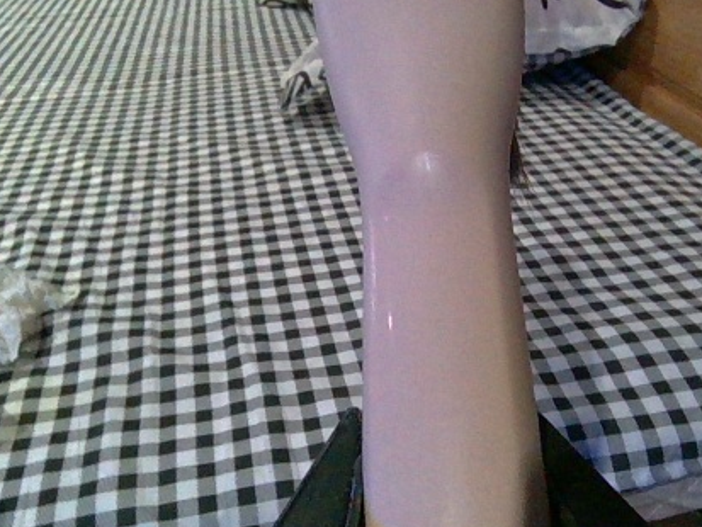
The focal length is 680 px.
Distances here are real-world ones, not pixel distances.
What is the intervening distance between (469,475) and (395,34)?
2.58 inches

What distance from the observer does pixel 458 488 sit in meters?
0.077

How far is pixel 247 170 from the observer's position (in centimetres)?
69.5

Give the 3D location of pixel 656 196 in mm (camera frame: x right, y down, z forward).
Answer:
(280, -62, 607)

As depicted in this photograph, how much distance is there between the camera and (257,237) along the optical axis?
1.920 feet

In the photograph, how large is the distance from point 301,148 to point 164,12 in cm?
65.7

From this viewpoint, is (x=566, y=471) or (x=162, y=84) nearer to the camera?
(x=566, y=471)

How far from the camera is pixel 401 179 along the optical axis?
3.84 inches

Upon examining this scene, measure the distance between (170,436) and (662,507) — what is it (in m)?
0.302

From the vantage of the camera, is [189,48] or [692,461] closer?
[692,461]

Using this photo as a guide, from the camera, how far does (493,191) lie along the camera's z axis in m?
0.097

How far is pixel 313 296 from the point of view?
50.9 centimetres

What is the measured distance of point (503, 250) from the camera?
93 millimetres

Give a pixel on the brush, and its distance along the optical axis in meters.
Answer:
[427, 208], 0.094 meters

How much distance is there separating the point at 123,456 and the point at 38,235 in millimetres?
286

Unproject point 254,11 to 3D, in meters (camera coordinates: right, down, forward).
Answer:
(-0.171, -0.448, 1.220)

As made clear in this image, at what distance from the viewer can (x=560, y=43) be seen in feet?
2.664
